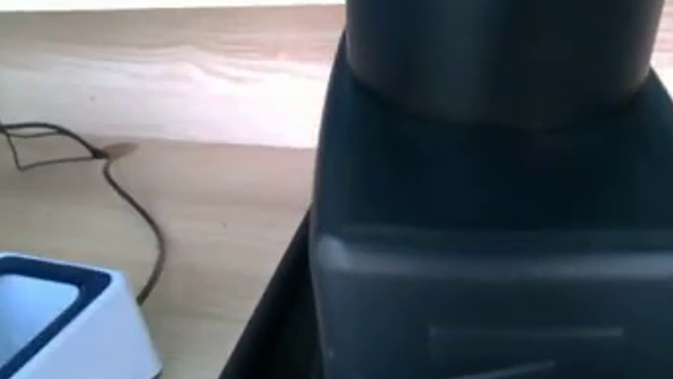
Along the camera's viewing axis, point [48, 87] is 76.6 cm out.
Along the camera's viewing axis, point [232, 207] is 54.7 cm out.
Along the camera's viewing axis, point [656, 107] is 6.6 cm out.
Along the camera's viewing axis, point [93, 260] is 50.8 cm out.
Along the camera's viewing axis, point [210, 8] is 61.6 cm out.
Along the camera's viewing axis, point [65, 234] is 55.0 cm out.
